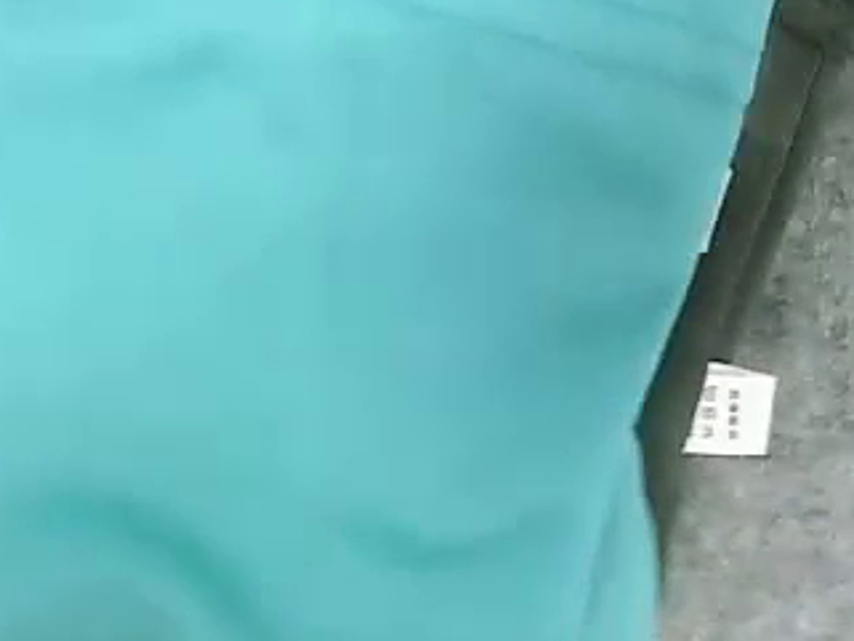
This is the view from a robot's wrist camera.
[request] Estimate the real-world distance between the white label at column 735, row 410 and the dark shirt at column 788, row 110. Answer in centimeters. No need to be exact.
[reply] 5
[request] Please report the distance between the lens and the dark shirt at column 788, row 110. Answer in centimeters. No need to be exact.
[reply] 19
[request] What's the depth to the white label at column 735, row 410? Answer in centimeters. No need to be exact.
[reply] 20
